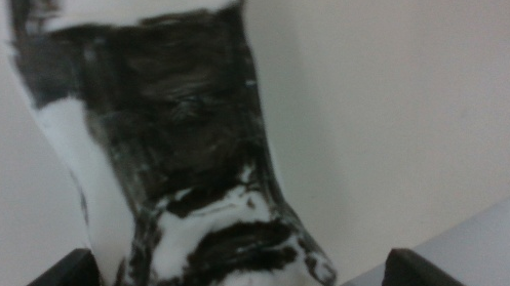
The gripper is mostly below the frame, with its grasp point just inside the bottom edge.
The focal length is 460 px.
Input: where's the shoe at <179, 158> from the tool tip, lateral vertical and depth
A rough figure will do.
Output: 0.01 m left; 0.04 m up; 0.02 m back
